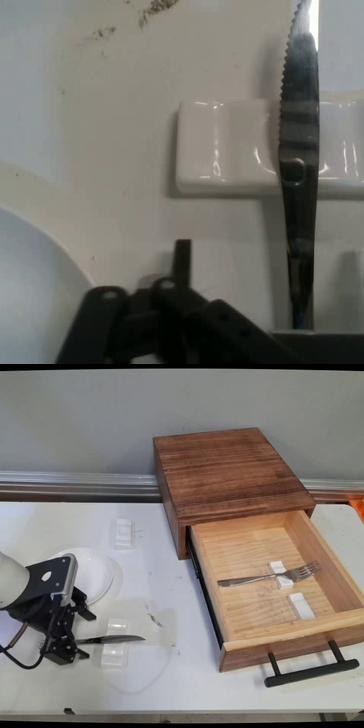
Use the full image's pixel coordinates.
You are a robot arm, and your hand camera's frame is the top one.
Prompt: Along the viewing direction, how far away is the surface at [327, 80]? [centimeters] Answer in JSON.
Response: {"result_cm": 22.3}

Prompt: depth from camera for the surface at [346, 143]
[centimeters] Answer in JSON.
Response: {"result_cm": 20.0}

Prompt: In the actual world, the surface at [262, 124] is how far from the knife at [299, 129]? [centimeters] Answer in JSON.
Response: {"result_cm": 1.6}

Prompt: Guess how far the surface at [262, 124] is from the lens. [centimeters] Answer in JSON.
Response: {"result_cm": 20.4}

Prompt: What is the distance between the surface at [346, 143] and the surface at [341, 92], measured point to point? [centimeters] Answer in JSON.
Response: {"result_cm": 3.4}

